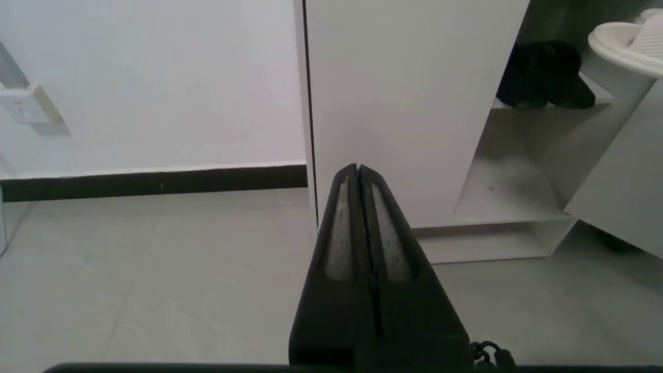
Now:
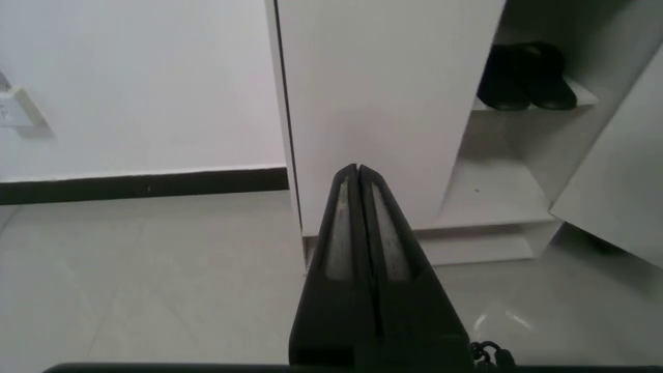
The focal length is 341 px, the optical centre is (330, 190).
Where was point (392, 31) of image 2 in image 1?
[416, 29]
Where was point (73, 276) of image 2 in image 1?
[88, 271]
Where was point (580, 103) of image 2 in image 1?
[598, 101]
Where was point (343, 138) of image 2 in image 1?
[363, 135]
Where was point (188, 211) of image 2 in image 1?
[200, 208]
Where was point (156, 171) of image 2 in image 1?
[170, 168]
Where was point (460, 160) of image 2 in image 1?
[476, 158]
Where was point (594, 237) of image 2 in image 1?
[606, 236]
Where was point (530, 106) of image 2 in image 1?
[548, 104]
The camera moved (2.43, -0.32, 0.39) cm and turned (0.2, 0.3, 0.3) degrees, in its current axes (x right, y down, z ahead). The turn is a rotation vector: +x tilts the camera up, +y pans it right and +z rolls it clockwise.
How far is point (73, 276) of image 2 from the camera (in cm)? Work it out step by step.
Same point in image 1: (88, 271)
Lens distortion: small
Without the rotation = (88, 271) rotated by (-0.2, -0.3, -0.3) degrees = (86, 274)
Shift in x = 86 - 73 = 13 px
Pixels from centre = 86 - 330 = -244 px
Depth = (focal length · move right - pixels from centre · move ahead) / shift = (341 · 2.43 - (-244) · 0.39) / 13 = (828.63 - (-95.16)) / 13 = 923.79 / 13 = 71.1 cm
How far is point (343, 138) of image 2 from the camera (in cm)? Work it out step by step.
Same point in image 1: (363, 135)
Lens distortion: small
Without the rotation = (363, 135) rotated by (-0.2, -0.3, -0.3) degrees = (361, 136)
Shift in x = 361 - 343 = 18 px
Pixels from centre = 361 - 330 = 31 px
Depth = (focal length · move right - pixels from centre · move ahead) / shift = (341 · 2.43 - 31 · 0.39) / 18 = (828.63 - 12.09) / 18 = 816.54 / 18 = 45.4 cm
